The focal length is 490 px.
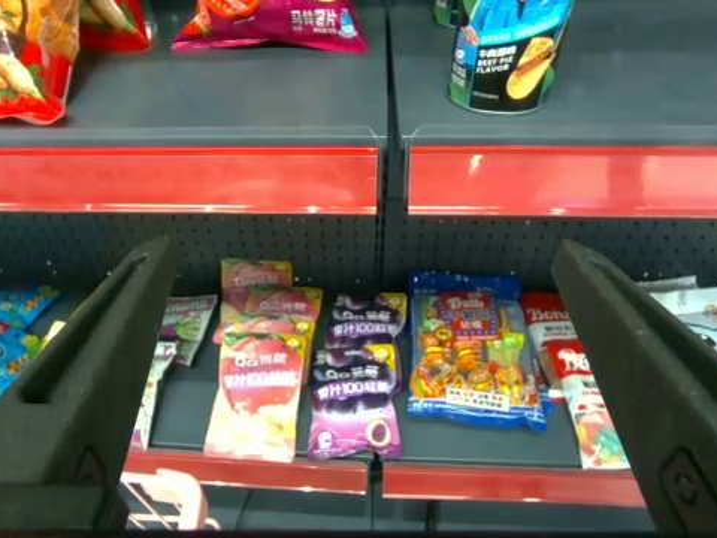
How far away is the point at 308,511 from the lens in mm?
875

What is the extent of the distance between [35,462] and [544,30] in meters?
0.31

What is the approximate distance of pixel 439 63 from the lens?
38.5 cm

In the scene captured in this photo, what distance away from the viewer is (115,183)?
0.30 m

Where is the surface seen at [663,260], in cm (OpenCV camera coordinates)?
(44.8, -1.2, 73.4)

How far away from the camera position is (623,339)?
0.324ft

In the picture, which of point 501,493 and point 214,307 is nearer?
point 501,493

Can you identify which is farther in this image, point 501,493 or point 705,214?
point 501,493

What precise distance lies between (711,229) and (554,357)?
298 mm

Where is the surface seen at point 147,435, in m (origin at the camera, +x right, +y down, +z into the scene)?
(-0.262, 0.207, 0.581)

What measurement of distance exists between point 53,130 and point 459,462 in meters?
0.52

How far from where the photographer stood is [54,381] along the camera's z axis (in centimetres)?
7.8

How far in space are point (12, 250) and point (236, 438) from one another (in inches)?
19.38

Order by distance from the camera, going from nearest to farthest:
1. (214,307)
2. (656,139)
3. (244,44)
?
(656,139)
(244,44)
(214,307)

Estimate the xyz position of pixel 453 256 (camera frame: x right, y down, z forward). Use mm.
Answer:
(139, -18, 723)

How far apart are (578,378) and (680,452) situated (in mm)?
579

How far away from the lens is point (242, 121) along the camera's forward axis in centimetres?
30.5

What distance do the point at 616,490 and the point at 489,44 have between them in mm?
527

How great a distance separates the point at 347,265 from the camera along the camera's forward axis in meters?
0.74

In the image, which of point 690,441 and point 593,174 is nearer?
point 690,441

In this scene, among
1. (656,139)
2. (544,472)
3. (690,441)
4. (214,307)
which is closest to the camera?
(690,441)

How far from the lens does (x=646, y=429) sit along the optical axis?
0.304 feet

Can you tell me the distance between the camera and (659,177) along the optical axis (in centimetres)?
28.3
